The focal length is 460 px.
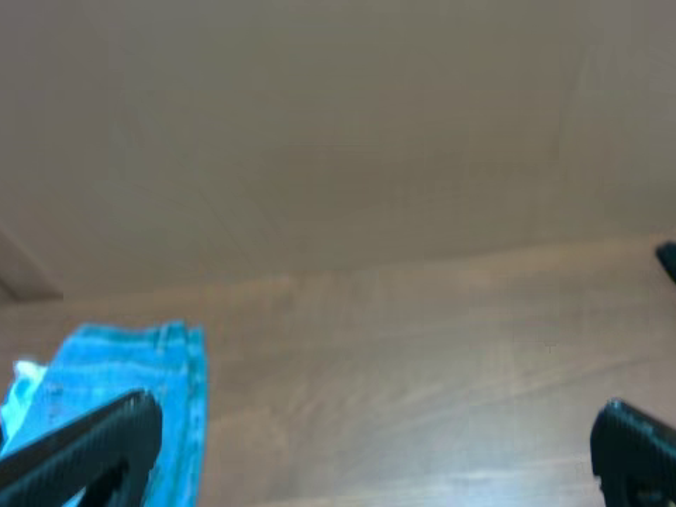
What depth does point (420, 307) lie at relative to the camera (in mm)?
727

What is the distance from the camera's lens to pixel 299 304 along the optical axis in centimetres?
75.7

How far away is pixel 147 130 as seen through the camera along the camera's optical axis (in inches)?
23.85

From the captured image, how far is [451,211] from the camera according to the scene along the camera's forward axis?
29.17 inches

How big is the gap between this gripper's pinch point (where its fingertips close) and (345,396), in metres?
0.560

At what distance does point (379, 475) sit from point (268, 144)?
448 mm

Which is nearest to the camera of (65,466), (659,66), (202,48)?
(65,466)

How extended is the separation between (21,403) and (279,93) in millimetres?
523

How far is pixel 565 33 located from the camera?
1.774 feet

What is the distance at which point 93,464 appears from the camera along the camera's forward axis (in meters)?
0.077

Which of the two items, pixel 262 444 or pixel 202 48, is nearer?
pixel 202 48

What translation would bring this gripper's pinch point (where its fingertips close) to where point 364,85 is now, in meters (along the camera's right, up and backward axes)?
(0.026, 0.246, -0.482)

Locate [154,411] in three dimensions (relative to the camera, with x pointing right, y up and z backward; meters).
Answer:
(-0.038, -0.033, -0.098)

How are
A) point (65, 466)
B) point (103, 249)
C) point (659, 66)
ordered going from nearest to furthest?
1. point (65, 466)
2. point (659, 66)
3. point (103, 249)

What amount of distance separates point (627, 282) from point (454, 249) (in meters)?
0.294

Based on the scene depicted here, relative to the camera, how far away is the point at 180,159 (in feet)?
2.100

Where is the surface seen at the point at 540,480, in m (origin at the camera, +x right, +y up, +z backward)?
(0.241, -0.272, -0.522)

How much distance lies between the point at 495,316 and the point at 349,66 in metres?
0.424

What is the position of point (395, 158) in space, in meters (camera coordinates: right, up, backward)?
(0.084, 0.138, -0.661)

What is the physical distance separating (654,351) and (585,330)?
0.098 metres

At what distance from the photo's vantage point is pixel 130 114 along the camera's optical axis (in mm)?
589

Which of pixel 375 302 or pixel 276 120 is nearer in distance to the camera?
pixel 276 120

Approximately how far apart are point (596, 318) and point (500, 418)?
240mm

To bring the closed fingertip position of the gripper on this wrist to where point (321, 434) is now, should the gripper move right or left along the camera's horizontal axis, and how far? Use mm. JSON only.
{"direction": "left", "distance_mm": 28}

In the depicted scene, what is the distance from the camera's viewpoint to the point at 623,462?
80mm

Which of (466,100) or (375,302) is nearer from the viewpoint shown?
(466,100)

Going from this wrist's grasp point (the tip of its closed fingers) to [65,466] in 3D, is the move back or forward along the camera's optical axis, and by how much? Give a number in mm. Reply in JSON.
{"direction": "back", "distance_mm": 24}
